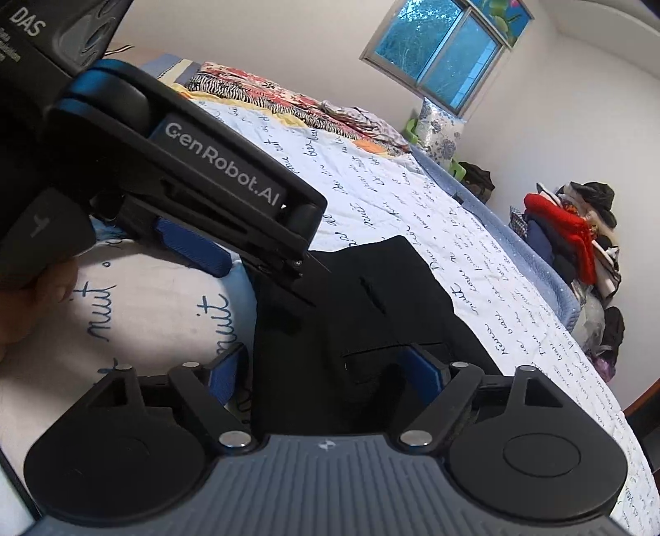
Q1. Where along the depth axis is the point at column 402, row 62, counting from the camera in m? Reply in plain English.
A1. That's 1.888 m.

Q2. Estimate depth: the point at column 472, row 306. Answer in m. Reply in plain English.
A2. Maybe 0.307 m.

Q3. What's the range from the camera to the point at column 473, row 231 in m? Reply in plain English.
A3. Somewhere near 0.610 m.

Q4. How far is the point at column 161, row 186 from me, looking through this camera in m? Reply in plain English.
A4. It's about 0.069 m away.

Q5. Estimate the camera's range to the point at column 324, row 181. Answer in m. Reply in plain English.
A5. Its depth is about 0.363 m.

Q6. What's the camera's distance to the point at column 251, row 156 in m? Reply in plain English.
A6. 0.069 m or so.

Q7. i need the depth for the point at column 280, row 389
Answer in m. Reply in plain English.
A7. Looks like 0.118 m.

